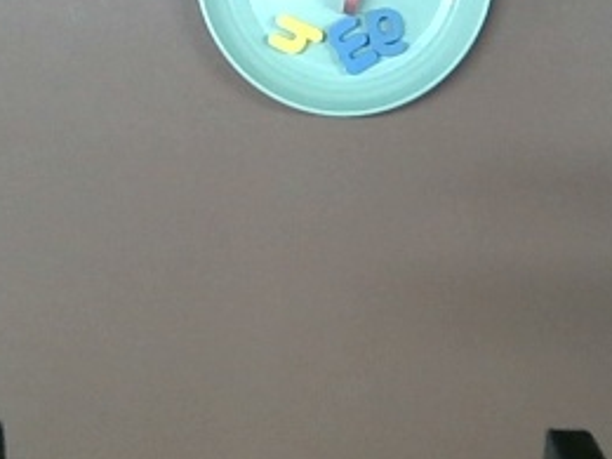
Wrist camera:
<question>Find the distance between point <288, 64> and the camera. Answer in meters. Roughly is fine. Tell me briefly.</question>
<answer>Point <288, 64> appears at a camera distance of 0.62 meters.</answer>
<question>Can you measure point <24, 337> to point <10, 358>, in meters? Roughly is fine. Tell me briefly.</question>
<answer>From point <24, 337> to point <10, 358> it is 0.02 meters.</answer>
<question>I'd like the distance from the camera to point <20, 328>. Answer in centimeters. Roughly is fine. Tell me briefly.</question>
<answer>The z-distance from the camera to point <20, 328> is 68 centimeters.</answer>
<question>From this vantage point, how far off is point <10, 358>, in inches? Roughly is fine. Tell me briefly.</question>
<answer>The camera sees point <10, 358> at a depth of 27 inches.</answer>
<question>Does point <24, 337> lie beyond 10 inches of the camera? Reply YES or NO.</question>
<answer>YES</answer>
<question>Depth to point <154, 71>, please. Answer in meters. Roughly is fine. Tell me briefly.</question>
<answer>Point <154, 71> is at a depth of 0.64 meters.</answer>
